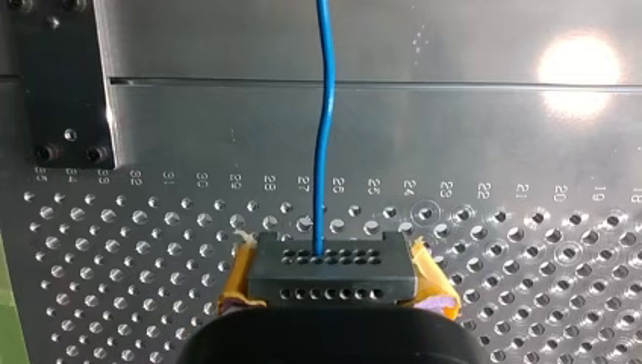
Q1. In this image, which is closer: the spot at (258, 72) or the spot at (152, 288)?
A1. the spot at (258, 72)

Q2. What's farther from the viewpoint: the spot at (74, 52) or the spot at (62, 308)?
A2. the spot at (62, 308)

Q3. Next: the spot at (545, 305) or the spot at (518, 69), which is closer to the camera?
A3. the spot at (518, 69)

Q4. Tell me if the bench located at (530, 288) is beyond 130mm from the camera. Yes or no?
A4. yes

